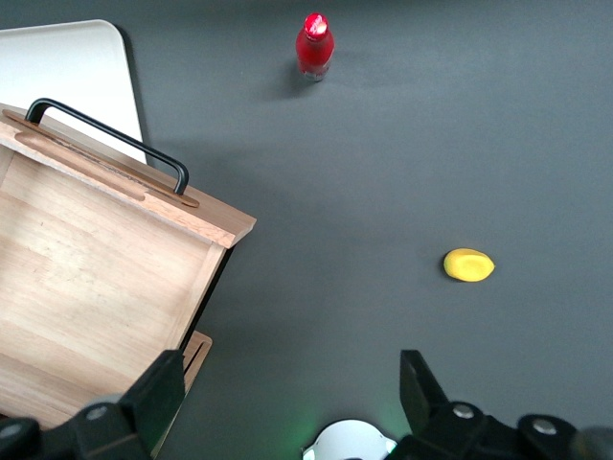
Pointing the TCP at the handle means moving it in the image up.
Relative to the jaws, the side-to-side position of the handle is 264mm to the left.
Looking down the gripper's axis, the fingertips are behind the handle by 224mm.
